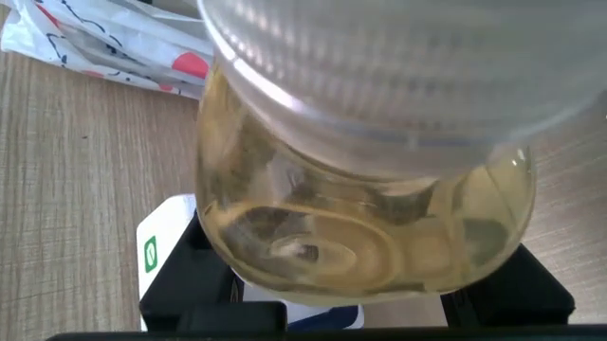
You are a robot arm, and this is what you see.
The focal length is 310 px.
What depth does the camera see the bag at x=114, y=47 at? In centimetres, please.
21.0 cm.
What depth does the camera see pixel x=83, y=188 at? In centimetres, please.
18.0 cm.
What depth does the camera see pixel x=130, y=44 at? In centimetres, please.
21.2 cm.
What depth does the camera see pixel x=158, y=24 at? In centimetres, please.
20.7 cm.
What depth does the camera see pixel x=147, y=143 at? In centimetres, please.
21.9 cm.
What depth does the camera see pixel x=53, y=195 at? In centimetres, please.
16.8 cm.
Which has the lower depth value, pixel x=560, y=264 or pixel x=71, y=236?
Pixel x=71, y=236.
